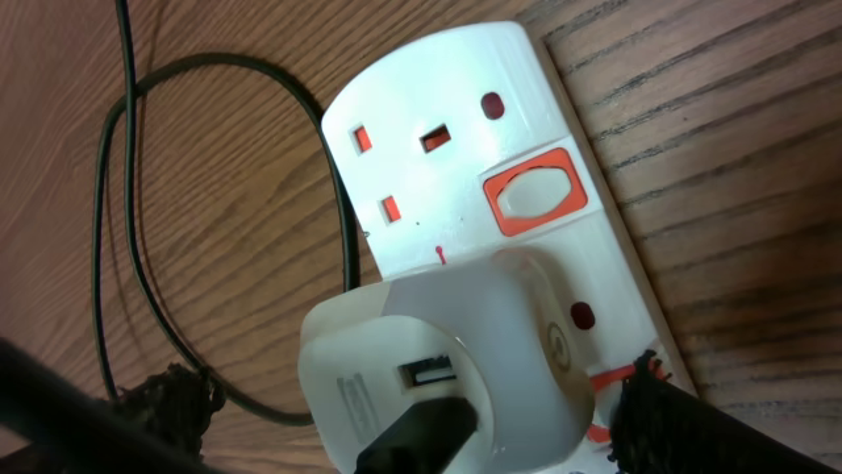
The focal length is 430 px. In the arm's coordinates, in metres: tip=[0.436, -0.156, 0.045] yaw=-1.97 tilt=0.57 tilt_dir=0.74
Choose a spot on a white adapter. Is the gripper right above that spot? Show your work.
White adapter: at (447, 356)
Spot straight below the gripper: (416, 391)
Error right in the picture ~ 0.011 m
Error up in the picture ~ 0.015 m
Picture right, in the arm's axes = (cos(yaw), sin(yaw)) = (cos(-1.97), sin(-1.97)) = (-0.389, -0.921)
Picture up, in the arm's axes = (-sin(yaw), cos(yaw)) = (0.921, -0.389)
Move = error right * picture right + error up * picture up = 0.011 * (-0.389, -0.921) + 0.015 * (0.921, -0.389) = (0.010, -0.016) m
Target = tip + move = (0.436, -0.156) + (0.010, -0.016) = (0.446, -0.172) m
Length of the move = sqrt(0.010**2 + (-0.016)**2) = 0.019 m
Lined up (within 0.02 m)? 0.019 < 0.02, so yes
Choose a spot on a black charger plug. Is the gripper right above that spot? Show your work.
Black charger plug: at (421, 435)
Spot straight below the gripper: (416, 391)
Error right in the picture ~ 0.013 m
Error up in the picture ~ 0.006 m (as if seen from straight overhead; perspective puts the point's pixel below the landing spot)
Picture right, in the arm's axes = (cos(yaw), sin(yaw)) = (cos(-1.97), sin(-1.97)) = (-0.389, -0.921)
Picture up, in the arm's axes = (-sin(yaw), cos(yaw)) = (0.921, -0.389)
Move = error right * picture right + error up * picture up = 0.013 * (-0.389, -0.921) + 0.006 * (0.921, -0.389) = (0.000, -0.014) m
Target = tip + move = (0.436, -0.156) + (0.000, -0.014) = (0.436, -0.170) m
Length of the move = sqrt(0.000**2 + (-0.014)**2) = 0.014 m
Lined up (within 0.02 m)? 0.014 < 0.02, so yes
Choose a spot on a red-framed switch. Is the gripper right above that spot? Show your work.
Red-framed switch: at (534, 198)
Spot straight below the gripper: (416, 391)
Error right in the picture ~ 0.016 m
Error up in the picture ~ 0.042 m
Picture right, in the arm's axes = (cos(yaw), sin(yaw)) = (cos(-1.97), sin(-1.97)) = (-0.389, -0.921)
Picture up, in the arm's axes = (-sin(yaw), cos(yaw)) = (0.921, -0.389)
Move = error right * picture right + error up * picture up = 0.016 * (-0.389, -0.921) + 0.042 * (0.921, -0.389) = (0.032, -0.031) m
Target = tip + move = (0.436, -0.156) + (0.032, -0.031) = (0.468, -0.187) m
Length of the move = sqrt(0.032**2 + (-0.031)**2) = 0.045 m
Lined up (within 0.02 m)? 0.045 >= 0.02, so no
